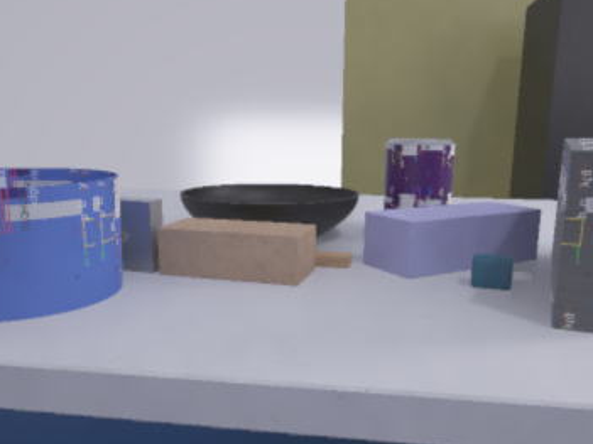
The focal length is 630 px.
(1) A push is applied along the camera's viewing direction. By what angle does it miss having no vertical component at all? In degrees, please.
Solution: 9
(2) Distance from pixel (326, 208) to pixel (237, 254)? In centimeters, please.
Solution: 14.6
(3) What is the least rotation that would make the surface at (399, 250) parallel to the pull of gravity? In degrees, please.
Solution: 0
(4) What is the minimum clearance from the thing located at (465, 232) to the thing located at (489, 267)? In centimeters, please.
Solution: 3.2
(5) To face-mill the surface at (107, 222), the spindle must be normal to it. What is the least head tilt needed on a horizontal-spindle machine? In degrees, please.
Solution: 1
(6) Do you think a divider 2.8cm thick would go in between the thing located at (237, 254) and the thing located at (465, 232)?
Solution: yes
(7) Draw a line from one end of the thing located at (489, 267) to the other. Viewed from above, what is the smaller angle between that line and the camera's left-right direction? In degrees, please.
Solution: 19
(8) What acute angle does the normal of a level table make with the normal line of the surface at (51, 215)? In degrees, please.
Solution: 89
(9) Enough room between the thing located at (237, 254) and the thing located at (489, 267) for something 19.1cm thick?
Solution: no
